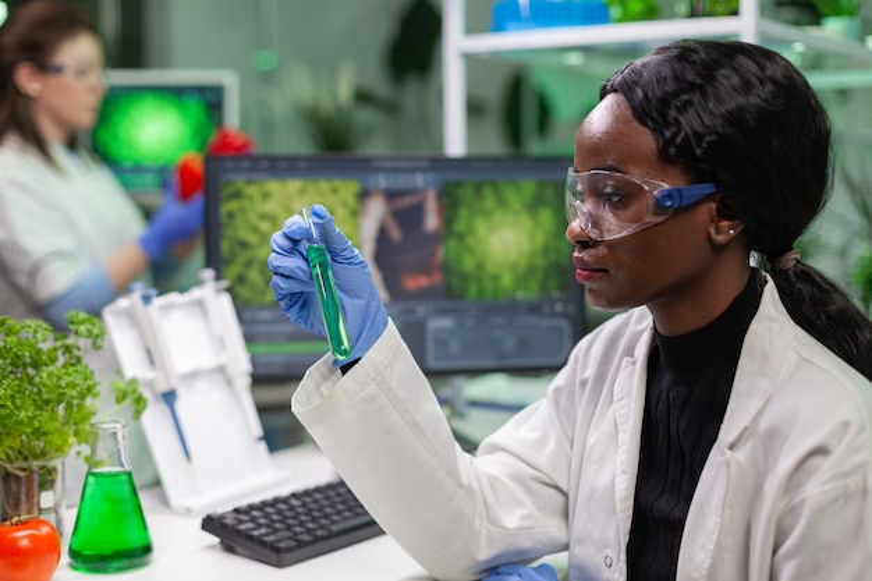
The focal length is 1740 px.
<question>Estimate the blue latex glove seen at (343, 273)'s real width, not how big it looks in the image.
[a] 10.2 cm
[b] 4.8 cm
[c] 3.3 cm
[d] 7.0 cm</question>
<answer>a</answer>
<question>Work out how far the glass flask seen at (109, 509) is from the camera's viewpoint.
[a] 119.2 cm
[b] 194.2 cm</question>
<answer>b</answer>
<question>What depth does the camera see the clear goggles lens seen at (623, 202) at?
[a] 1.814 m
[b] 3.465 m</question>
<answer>a</answer>
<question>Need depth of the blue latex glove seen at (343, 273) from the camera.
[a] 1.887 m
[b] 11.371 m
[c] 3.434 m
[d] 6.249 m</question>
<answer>a</answer>
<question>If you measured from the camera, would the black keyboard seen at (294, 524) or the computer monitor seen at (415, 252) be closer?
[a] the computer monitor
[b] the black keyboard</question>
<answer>b</answer>
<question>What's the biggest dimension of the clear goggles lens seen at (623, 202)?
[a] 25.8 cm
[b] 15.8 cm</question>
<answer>b</answer>
